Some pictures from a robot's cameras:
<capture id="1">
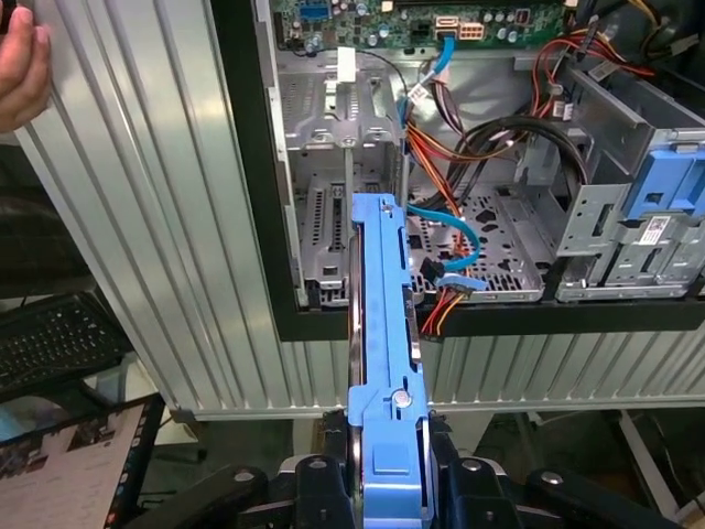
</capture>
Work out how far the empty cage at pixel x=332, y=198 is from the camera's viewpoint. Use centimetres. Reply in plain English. From the viewpoint of this photo, the empty cage at pixel x=332, y=198 is 43.5 centimeters away.
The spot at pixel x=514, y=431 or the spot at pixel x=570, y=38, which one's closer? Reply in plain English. Comparing how far the spot at pixel x=570, y=38 and the spot at pixel x=514, y=431 are from the camera, the nearer is the spot at pixel x=570, y=38.
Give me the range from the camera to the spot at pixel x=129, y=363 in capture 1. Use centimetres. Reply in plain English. The spot at pixel x=129, y=363 in capture 1 appears at a camera distance of 83.7 centimeters.
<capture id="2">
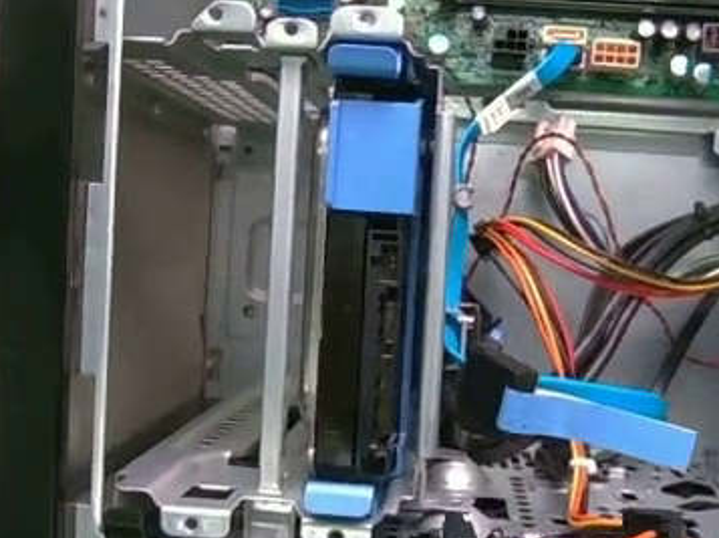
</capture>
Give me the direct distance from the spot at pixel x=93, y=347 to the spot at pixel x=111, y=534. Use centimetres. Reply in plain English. The vector from the spot at pixel x=93, y=347 to the spot at pixel x=111, y=534 has a length of 4.4 centimeters.
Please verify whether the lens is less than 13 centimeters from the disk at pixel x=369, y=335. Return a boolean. false
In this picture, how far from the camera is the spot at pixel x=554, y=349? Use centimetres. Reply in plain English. The spot at pixel x=554, y=349 is at a depth of 27.5 centimeters.
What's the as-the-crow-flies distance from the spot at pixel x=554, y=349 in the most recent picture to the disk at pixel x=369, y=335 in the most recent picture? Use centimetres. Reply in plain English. A straight line from the spot at pixel x=554, y=349 in the most recent picture to the disk at pixel x=369, y=335 in the most recent picture would be 10.3 centimeters long.
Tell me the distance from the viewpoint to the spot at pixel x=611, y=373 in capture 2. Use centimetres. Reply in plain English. The scene depth at the spot at pixel x=611, y=373 in capture 2 is 33.4 centimeters.
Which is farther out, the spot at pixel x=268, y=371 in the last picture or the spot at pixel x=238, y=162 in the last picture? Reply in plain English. Comparing the spot at pixel x=268, y=371 in the last picture with the spot at pixel x=238, y=162 in the last picture, the object at greater depth is the spot at pixel x=238, y=162 in the last picture.
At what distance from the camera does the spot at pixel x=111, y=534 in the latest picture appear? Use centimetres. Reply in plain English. The camera sees the spot at pixel x=111, y=534 in the latest picture at a depth of 18.9 centimeters.
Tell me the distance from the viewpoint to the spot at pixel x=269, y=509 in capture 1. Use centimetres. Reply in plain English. The camera sees the spot at pixel x=269, y=509 in capture 1 at a depth of 9.7 centimeters.
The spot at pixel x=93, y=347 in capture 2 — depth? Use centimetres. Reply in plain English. Relative to the camera, the spot at pixel x=93, y=347 in capture 2 sits at a depth of 18.9 centimeters.
